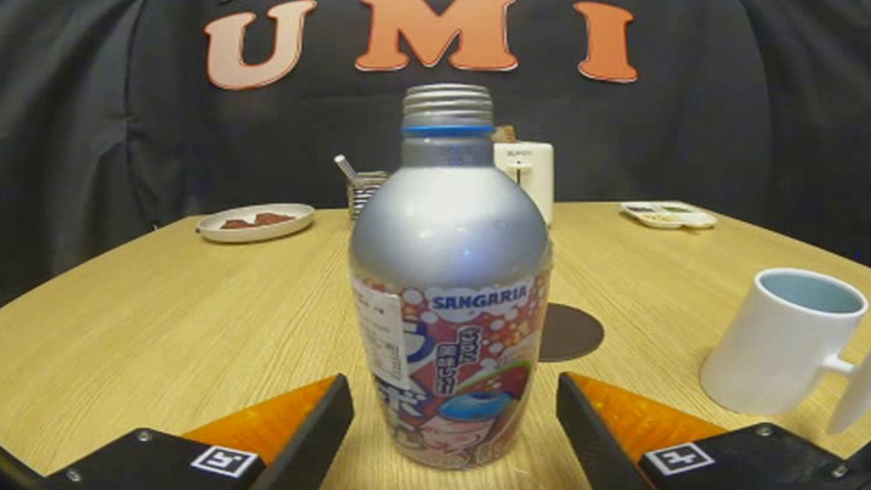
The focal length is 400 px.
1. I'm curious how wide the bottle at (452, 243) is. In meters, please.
Approximately 0.058 meters.
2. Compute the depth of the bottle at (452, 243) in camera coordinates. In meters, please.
That's 0.103 meters.
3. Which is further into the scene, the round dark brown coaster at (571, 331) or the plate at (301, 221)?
Farther: the plate
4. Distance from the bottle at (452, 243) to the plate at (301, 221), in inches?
Around 19.9 inches.
